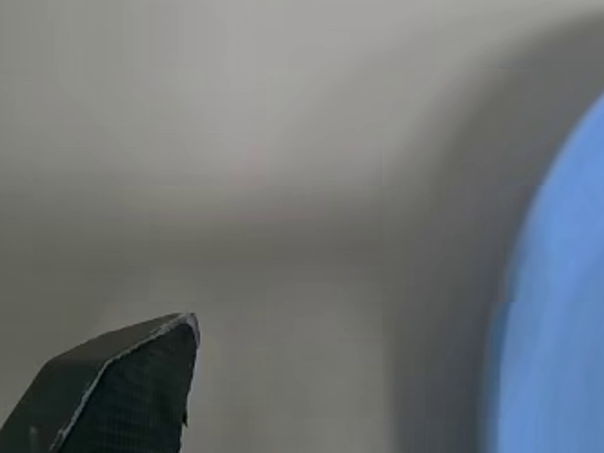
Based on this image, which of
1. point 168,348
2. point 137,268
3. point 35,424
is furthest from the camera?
point 137,268

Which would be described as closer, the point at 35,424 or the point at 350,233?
the point at 35,424

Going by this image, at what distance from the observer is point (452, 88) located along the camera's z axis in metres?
0.150

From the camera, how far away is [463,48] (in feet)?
0.503

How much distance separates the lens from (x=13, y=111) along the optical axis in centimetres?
12.4

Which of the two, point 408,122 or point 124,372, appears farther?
point 408,122

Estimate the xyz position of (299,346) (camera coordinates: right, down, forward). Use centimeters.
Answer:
(0.0, 2.1, 12.1)

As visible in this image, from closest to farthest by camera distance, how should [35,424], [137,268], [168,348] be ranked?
[35,424]
[168,348]
[137,268]

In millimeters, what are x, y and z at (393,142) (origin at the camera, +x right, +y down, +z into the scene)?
(18, -16, 142)

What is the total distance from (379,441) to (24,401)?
0.216ft

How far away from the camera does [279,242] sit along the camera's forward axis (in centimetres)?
12.8

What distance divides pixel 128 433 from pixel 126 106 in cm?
6.7

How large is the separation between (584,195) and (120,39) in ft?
0.309

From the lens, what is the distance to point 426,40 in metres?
0.151

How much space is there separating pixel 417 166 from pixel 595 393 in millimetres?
56

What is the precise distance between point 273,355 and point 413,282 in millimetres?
31

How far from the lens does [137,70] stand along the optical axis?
0.132 metres

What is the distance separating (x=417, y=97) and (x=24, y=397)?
10.0cm

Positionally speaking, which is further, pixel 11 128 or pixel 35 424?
pixel 11 128

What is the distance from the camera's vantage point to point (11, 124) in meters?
0.124

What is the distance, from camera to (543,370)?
129mm

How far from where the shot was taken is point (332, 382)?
120 mm

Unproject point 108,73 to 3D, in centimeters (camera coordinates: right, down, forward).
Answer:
(-3.3, -2.6, 13.0)
